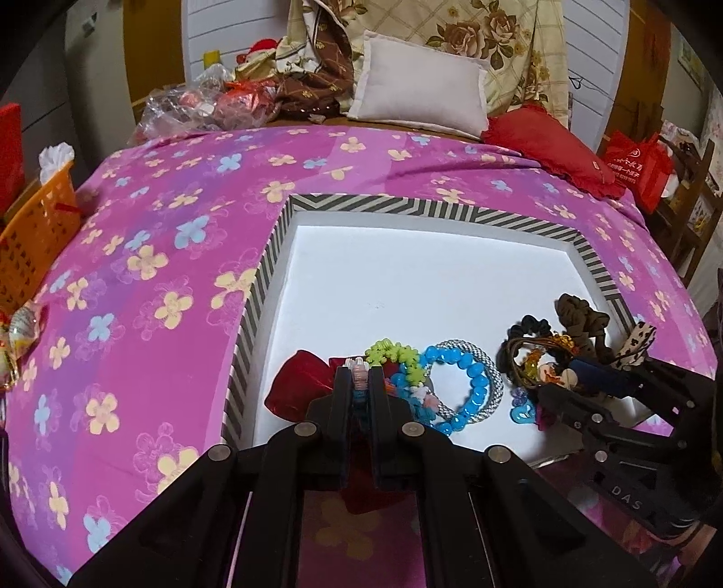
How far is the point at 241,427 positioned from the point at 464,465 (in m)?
0.11

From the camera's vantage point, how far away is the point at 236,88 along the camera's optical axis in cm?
55.0

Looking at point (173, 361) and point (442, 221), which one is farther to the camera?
point (442, 221)

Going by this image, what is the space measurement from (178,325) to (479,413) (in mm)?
223

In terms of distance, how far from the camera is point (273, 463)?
6.2 cm

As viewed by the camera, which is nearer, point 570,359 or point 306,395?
point 306,395

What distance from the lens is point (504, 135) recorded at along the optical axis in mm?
544

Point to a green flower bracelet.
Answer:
(398,355)

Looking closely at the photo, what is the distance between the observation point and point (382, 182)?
1.016ft

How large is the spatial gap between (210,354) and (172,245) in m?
0.13

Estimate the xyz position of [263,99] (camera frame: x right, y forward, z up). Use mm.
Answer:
(-267, 566, 551)

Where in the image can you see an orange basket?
(35, 230)

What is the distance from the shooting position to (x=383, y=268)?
224mm

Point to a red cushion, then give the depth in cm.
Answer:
[547,149], 47.3 cm

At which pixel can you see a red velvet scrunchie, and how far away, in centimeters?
(298, 385), 14.3 centimeters

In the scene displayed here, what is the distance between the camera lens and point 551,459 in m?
0.13

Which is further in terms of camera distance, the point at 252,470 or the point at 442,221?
the point at 442,221

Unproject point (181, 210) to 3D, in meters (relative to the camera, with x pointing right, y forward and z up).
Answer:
(-0.224, 0.278, 0.115)

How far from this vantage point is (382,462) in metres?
0.07

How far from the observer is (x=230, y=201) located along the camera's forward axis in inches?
11.33

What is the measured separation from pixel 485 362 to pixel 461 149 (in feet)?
1.33

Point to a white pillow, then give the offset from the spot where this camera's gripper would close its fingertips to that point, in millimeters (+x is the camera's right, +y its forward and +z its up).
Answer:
[420,91], offset (158, 451, 612)
